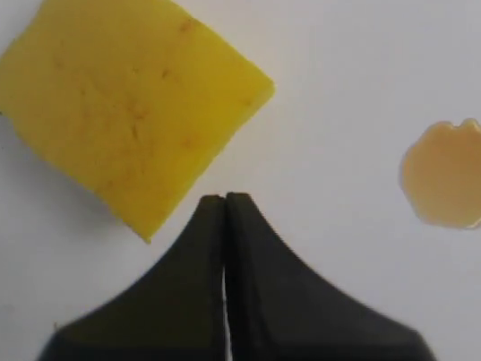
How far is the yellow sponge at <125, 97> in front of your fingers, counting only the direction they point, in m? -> 0.100 m
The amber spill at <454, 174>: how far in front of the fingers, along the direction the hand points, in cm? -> 11.3 cm
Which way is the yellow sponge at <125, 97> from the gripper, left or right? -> left
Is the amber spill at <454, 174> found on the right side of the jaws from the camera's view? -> yes
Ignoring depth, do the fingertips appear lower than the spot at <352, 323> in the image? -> no
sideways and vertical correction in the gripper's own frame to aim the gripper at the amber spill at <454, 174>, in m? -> 0.123 m right / 0.035 m down
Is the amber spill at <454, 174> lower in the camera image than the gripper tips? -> no
